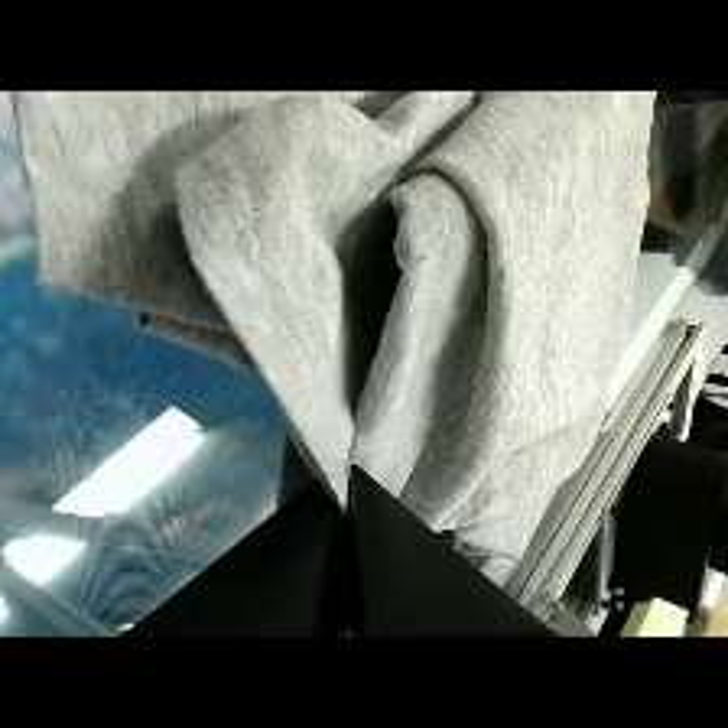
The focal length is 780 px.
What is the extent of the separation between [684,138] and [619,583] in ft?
1.231

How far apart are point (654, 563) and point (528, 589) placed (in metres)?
0.158

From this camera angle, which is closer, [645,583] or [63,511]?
[63,511]

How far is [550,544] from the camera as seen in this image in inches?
22.17

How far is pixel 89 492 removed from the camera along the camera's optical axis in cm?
20.6

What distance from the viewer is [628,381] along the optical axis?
62.1 centimetres

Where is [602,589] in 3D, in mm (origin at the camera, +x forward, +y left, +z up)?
(671, -227, -184)

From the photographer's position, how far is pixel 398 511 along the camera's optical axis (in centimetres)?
14.0

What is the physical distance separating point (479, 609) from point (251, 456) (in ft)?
0.521

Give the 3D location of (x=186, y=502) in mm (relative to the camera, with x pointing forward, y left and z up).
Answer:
(239, 47, -39)

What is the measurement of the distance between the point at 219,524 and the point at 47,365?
0.298ft

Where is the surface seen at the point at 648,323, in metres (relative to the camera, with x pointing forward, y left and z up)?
(0.616, -0.244, 0.042)

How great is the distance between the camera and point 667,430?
0.681 m

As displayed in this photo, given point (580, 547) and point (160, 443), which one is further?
point (580, 547)

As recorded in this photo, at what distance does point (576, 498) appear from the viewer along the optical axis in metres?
0.586

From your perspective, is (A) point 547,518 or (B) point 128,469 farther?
(A) point 547,518

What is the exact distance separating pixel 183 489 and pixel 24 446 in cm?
6.0

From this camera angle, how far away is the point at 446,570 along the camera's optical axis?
0.388 feet

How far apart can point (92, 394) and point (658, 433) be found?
1.870 feet

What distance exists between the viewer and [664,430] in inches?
26.49

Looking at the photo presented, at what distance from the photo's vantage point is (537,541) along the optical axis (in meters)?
0.552

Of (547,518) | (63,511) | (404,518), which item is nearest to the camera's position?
(404,518)

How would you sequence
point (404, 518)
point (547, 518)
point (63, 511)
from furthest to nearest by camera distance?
point (547, 518) → point (63, 511) → point (404, 518)
